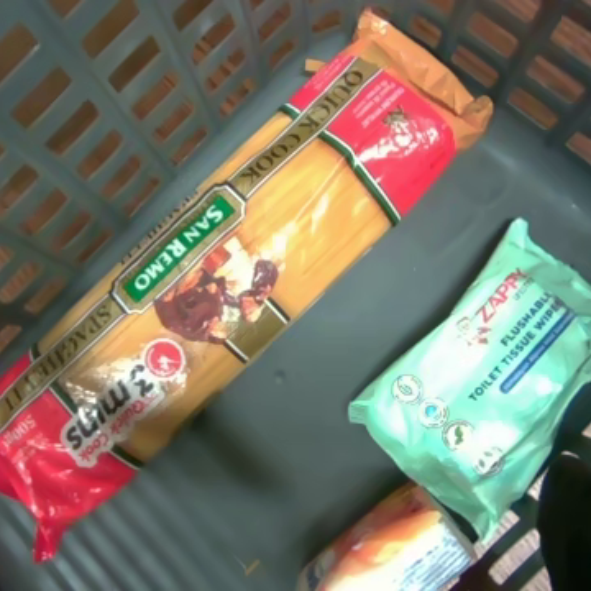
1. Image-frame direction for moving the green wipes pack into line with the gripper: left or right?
left
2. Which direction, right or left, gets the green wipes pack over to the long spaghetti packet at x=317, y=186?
left
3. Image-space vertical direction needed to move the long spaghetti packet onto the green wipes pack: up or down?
down
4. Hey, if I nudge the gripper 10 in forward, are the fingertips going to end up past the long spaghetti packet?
yes
